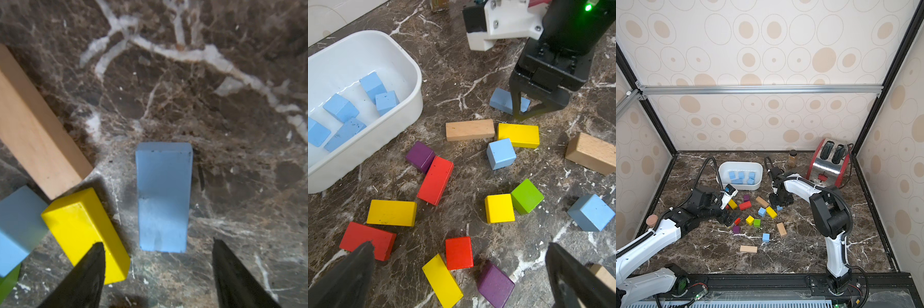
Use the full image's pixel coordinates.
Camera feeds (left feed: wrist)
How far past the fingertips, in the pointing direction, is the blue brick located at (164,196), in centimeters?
1.1 centimeters.

